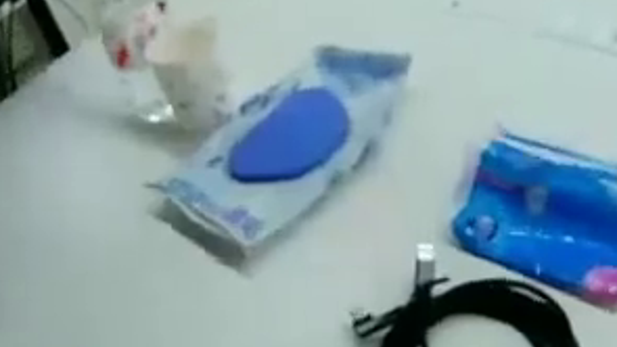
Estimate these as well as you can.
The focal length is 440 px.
> Is it a mistake to try to cover the cup with a cloth cut exactly to the outline of the blue wipes pack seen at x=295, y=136?
no
> Held up as a printed transparency and seen from its reverse side, which side of the cup would the blue wipes pack be on, left or right?
left
> At a constant speed, which of the blue packet seen at x=569, y=220 or the blue wipes pack would the camera reach sooner if heading straight for it?
the blue packet
> Between the cup and the blue packet seen at x=569, y=220, which has the larger pixel column number, counting from the image's left edge: the blue packet seen at x=569, y=220 or the cup?
the blue packet
> If the camera panned left, would the blue packet seen at x=569, y=220's distance from the centre of the view grow?
yes
> On a crowded shelf, which would be easier to squeeze into a gap, the cup or the blue wipes pack?
the cup
